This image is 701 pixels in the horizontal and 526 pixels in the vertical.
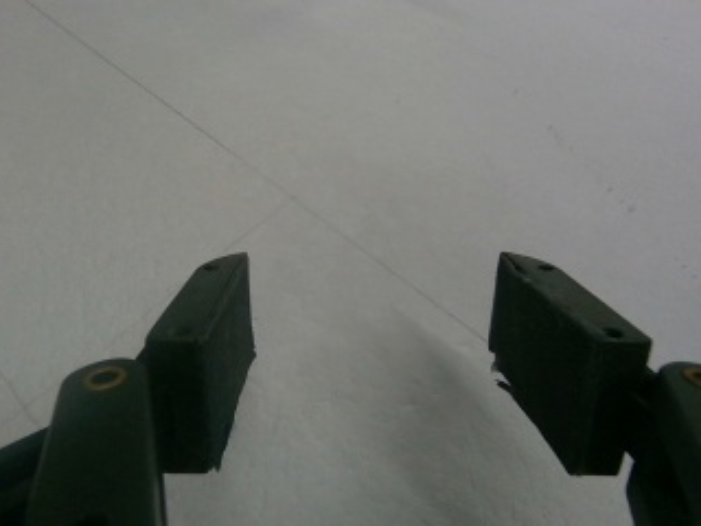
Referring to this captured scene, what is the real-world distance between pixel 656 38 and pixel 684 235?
0.358 feet

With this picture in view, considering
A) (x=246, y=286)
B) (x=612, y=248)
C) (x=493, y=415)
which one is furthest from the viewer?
(x=612, y=248)

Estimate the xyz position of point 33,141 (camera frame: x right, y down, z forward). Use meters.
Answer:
(-0.113, -0.043, 0.164)

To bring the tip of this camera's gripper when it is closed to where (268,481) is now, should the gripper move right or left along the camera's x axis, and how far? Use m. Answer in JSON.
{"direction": "left", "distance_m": 0.023}

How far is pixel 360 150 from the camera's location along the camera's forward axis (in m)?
0.167

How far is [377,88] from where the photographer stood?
185 millimetres

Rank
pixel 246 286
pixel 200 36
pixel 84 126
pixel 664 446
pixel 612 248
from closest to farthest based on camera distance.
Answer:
pixel 664 446, pixel 246 286, pixel 612 248, pixel 84 126, pixel 200 36

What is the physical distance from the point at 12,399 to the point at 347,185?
0.366ft

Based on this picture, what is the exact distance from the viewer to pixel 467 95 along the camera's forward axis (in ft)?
0.606

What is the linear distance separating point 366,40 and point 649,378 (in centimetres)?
17.7

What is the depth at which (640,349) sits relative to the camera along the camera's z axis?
0.068m

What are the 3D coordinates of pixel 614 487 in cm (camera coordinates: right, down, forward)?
(5.9, 5.0, 10.9)

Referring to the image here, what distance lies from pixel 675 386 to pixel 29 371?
5.45 inches

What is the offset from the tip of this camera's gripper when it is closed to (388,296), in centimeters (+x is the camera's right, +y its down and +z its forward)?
(0.7, 0.3, 2.3)

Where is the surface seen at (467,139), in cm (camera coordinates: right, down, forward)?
(4.2, -4.4, 17.2)

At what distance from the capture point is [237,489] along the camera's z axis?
0.351ft

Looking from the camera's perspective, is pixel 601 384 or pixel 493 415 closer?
pixel 601 384

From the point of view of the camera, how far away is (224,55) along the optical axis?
194 millimetres

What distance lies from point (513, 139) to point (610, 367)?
122mm

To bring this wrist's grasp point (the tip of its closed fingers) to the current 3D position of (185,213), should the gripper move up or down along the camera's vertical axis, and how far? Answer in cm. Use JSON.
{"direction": "up", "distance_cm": 2.2}

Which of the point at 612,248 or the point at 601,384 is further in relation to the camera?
the point at 612,248

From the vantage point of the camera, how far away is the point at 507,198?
0.516ft

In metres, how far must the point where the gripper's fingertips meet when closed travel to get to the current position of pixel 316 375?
0.028

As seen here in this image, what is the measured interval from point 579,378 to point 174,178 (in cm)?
13.4

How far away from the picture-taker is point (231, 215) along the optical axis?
149mm

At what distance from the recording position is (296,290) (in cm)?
13.6

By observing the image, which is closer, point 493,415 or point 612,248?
point 493,415
